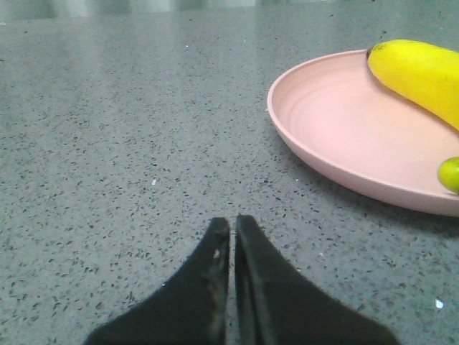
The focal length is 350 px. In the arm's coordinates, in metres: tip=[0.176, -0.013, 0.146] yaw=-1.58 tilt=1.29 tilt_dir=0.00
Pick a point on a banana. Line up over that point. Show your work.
Banana: at (423, 72)
Spot straight below the gripper: (227, 327)
Error right in the image ≈ 0.138 m
Error up in the image ≈ 0.163 m
Image right, in the arm's axes = (cos(yaw), sin(yaw)) = (cos(-1.58), sin(-1.58)) = (-0.009, -1.000)
Image up, in the arm's axes = (-sin(yaw), cos(yaw)) = (1.000, -0.009)
Move = error right × image right + error up × image up = 0.138 × (-0.009, -1.000) + 0.163 × (1.000, -0.009) = (0.162, -0.139) m
Target = tip + move = (0.176, -0.013) + (0.162, -0.139) = (0.338, -0.152) m
Length of the move = √(0.162² + (-0.139)²) = 0.213 m
Lined up before moving (within 0.02 m)? 0.213 ≥ 0.02, so no
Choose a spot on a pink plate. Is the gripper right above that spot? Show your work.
Pink plate: at (337, 122)
Spot straight below the gripper: (227, 327)
Error right in the image ≈ 0.082 m
Error up in the image ≈ 0.155 m
Image right, in the arm's axes = (cos(yaw), sin(yaw)) = (cos(-1.58), sin(-1.58)) = (-0.009, -1.000)
Image up, in the arm's axes = (-sin(yaw), cos(yaw)) = (1.000, -0.009)
Move = error right × image right + error up × image up = 0.082 × (-0.009, -1.000) + 0.155 × (1.000, -0.009) = (0.154, -0.083) m
Target = tip + move = (0.176, -0.013) + (0.154, -0.083) = (0.330, -0.096) m
Length of the move = √(0.154² + (-0.083)²) = 0.175 m
Lined up (within 0.02 m)? 0.175 ≥ 0.02, so no
